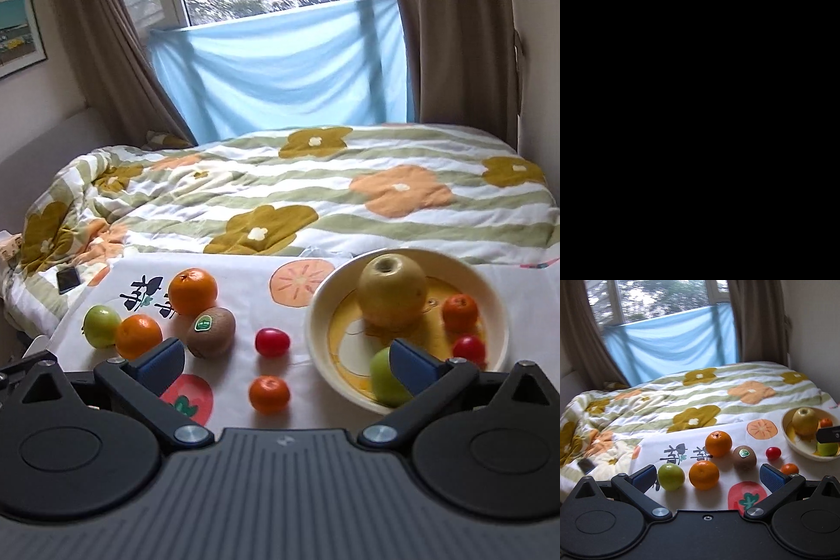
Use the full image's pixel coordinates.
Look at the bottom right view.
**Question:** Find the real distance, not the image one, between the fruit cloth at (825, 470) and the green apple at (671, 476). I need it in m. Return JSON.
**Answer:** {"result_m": 0.330}

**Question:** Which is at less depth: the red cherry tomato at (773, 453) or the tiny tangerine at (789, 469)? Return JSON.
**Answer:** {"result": "tiny tangerine"}

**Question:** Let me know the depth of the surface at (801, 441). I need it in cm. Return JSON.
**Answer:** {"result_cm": 33.5}

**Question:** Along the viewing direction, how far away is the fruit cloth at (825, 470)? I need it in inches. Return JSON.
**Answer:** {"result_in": 10.1}

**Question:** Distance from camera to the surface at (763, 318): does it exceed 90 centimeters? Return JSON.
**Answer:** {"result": true}

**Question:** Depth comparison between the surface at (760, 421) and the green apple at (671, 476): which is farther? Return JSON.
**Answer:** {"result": "surface at (760, 421)"}

